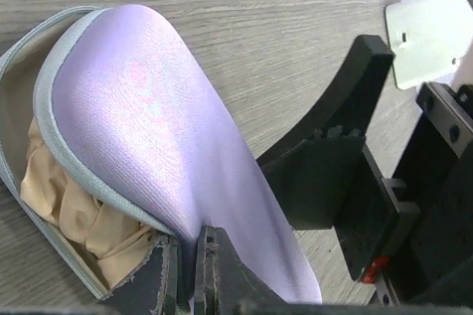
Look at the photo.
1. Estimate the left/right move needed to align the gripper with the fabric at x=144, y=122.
Just about 1.3 centimetres to the left.
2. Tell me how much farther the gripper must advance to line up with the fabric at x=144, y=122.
1.1 centimetres more.
